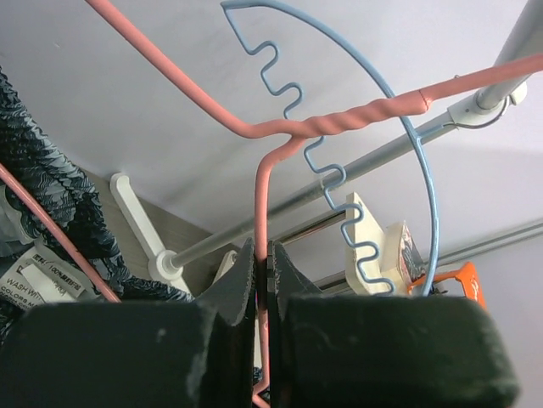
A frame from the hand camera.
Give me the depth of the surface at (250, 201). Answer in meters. 0.692 meters or so.
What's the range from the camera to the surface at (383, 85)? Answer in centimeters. 31.2 centimeters or so.
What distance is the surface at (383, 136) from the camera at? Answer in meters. I'd estimate 0.576 meters.
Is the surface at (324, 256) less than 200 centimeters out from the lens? Yes.
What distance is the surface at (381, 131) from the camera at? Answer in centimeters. About 56.7 centimeters from the camera.
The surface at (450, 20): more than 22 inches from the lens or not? No.
